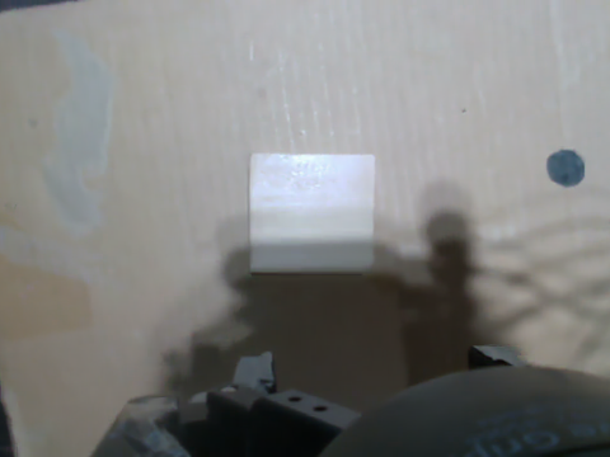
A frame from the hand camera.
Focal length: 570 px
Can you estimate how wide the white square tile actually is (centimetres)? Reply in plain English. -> The estimated width of the white square tile is 5.8 cm.
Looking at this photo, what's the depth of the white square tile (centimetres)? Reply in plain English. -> The distance between the lens and the white square tile is 27.3 cm.
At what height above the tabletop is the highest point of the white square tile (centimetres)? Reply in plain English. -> The top of the white square tile is 6.2 cm above the tabletop.
